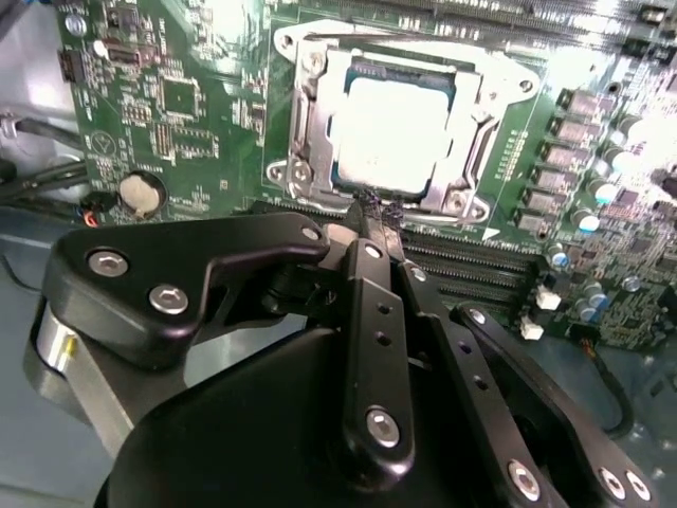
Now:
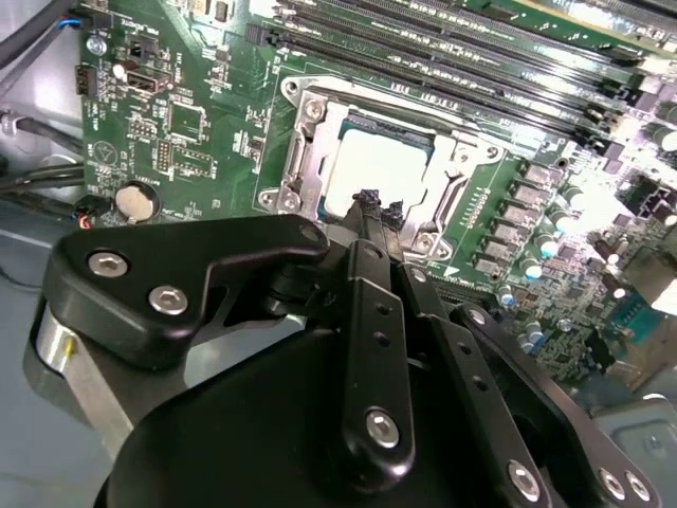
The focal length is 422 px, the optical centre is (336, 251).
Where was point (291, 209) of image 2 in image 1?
[302, 180]
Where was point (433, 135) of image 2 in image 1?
[453, 74]
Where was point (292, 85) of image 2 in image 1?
[287, 38]
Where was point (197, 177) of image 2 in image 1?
[200, 158]
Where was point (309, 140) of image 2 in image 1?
[312, 98]
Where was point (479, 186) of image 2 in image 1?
[514, 130]
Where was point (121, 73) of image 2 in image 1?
[102, 50]
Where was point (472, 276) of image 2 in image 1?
[515, 237]
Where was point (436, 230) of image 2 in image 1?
[468, 186]
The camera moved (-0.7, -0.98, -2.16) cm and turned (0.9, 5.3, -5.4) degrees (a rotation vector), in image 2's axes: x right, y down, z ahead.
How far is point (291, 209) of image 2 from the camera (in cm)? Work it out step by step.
In image 1: (302, 180)
Lens distortion: small
Without the rotation = (302, 180) rotated by (-0.9, -5.3, 5.4) degrees = (269, 181)
Parallax in y = 181 − 209 = -28 px
Pixels from centre = 181 − 251 = -70 px
Depth = (focal length × move down − pixels from centre × move ahead) / parallax = (422 × (-0.98) − (-70) × (-2.16)) / (-28) = (-413.56 − 151.2) / (-28) = -564.76 / (-28) = 20.2 cm
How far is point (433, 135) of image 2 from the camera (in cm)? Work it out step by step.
In image 1: (453, 74)
Lens distortion: small
Without the rotation = (453, 74) rotated by (-0.9, -5.3, 5.4) degrees = (427, 95)
Parallax in y = 95 − 135 = -40 px
Pixels from centre = 95 − 251 = -156 px
Depth = (focal length × move down − pixels from centre × move ahead) / parallax = (422 × (-0.98) − (-156) × (-2.16)) / (-40) = (-413.56 − 336.96) / (-40) = -750.52 / (-40) = 18.8 cm
